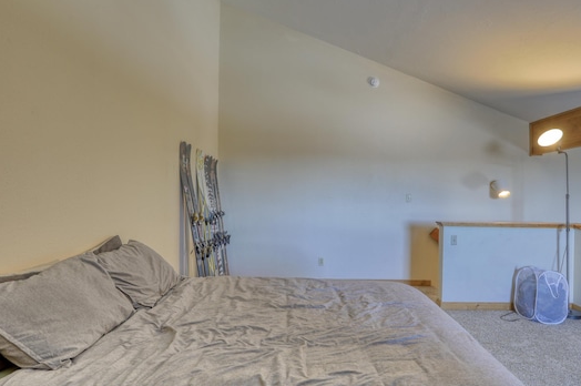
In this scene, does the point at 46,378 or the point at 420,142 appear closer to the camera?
the point at 46,378

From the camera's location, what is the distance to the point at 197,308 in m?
1.66

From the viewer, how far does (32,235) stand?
1.45 meters

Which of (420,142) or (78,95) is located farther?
(420,142)

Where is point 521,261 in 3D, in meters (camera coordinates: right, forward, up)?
(2.57, 3.29, -0.76)

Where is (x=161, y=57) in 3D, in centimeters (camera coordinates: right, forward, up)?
(-102, 268, 108)

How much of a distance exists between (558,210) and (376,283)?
11.8ft

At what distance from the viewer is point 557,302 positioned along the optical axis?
2.95 m

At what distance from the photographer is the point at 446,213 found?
4109 millimetres

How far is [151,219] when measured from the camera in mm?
2527

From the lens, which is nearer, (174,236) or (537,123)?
(174,236)

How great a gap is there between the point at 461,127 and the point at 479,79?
0.85 meters

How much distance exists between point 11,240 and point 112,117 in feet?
3.08

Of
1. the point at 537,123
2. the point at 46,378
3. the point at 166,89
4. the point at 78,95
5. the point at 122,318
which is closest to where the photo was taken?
the point at 46,378

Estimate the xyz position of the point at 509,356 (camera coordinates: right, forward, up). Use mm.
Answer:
(1702, 2282, -1269)

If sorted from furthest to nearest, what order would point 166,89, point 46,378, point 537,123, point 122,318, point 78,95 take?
point 537,123
point 166,89
point 78,95
point 122,318
point 46,378

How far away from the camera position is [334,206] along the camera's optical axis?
4.23 m

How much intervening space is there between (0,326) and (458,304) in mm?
3689

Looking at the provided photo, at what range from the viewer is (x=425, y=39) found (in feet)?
10.3

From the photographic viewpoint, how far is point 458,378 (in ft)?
3.09

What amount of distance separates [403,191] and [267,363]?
11.6 ft

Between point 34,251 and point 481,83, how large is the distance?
161 inches

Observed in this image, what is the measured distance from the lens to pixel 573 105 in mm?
3089
